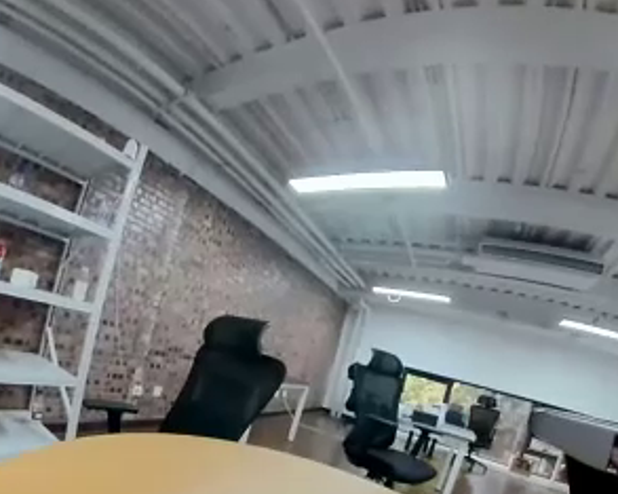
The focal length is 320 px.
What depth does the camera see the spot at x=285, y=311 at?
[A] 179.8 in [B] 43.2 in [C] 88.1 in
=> [A] 179.8 in
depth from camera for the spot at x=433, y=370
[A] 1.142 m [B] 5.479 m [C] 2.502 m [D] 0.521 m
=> [B] 5.479 m
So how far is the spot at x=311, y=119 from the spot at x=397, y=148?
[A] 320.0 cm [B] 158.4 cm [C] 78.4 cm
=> [C] 78.4 cm
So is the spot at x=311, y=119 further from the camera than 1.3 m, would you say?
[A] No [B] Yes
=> [B] Yes
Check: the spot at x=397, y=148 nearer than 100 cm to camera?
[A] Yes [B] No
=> [B] No
